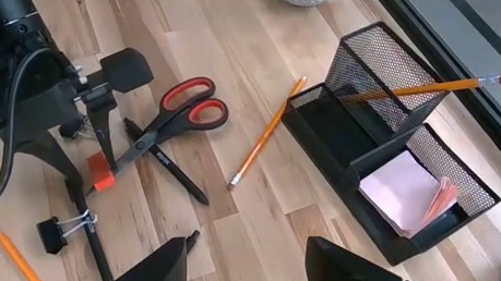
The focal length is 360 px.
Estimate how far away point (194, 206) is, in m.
0.371
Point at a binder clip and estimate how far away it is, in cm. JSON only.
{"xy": [50, 228], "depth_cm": 34.4}
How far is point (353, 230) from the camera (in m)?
0.364
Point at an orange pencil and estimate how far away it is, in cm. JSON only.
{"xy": [4, 239], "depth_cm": 34.6}
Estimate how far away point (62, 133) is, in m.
0.395
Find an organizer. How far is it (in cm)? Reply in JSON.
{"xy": [350, 134], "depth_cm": 38.7}
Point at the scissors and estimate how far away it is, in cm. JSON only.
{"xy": [179, 119], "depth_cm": 40.2}
